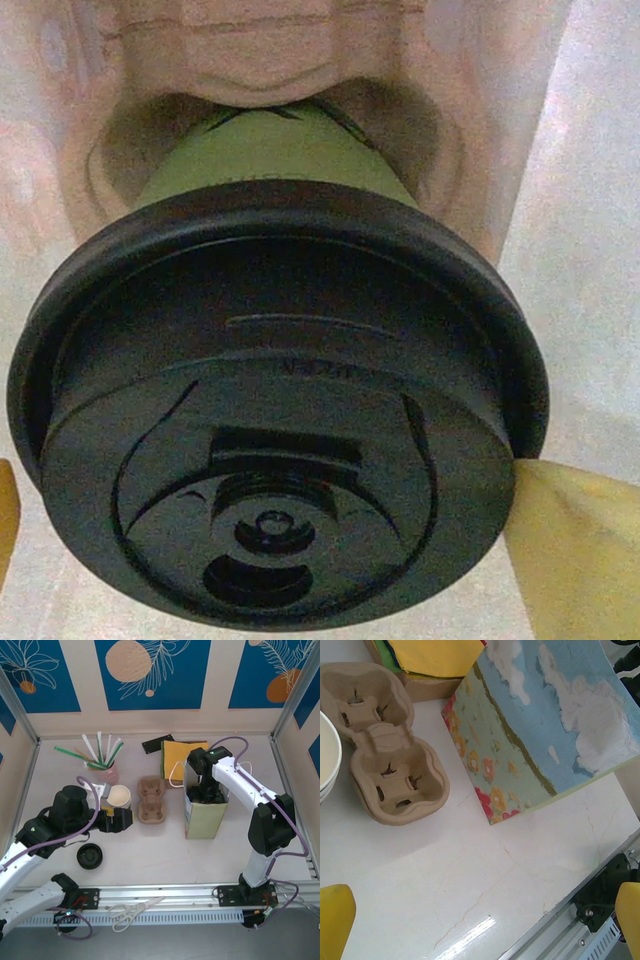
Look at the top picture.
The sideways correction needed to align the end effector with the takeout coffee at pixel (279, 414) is 2 mm right.
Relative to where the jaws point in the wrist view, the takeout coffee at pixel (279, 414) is 21 mm up.
